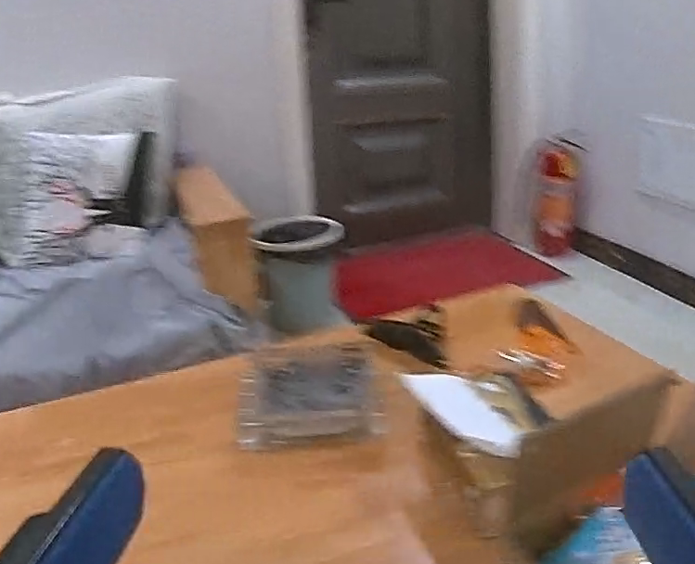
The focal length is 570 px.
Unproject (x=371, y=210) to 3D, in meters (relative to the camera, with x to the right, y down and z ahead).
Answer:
(0.098, -0.295, 2.326)

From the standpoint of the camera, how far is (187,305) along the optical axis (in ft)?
3.85

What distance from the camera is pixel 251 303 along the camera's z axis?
1197 millimetres

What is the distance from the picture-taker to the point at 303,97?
184.4cm

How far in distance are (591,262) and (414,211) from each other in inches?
30.62

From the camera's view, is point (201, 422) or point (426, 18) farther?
point (426, 18)

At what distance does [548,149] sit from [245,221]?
1.47m

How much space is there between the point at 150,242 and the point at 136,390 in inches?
35.19

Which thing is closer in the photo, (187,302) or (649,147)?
(187,302)

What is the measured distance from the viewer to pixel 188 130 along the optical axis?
1.73 meters

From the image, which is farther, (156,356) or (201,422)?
(156,356)

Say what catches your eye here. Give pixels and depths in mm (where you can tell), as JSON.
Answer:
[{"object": "box", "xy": [583, 493], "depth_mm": 326}, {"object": "bin", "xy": [300, 271], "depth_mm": 1644}, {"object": "door", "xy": [397, 30], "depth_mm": 2096}, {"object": "glass ashtray", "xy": [309, 401]}, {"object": "sofa", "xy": [17, 299], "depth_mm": 1223}]

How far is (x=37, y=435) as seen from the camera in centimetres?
58.6

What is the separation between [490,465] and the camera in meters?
0.42

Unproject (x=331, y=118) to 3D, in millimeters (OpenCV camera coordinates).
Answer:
(-65, -627, 2124)

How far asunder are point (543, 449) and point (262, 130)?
169.6 centimetres

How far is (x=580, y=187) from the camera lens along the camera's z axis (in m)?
2.18

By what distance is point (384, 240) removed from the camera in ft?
7.86
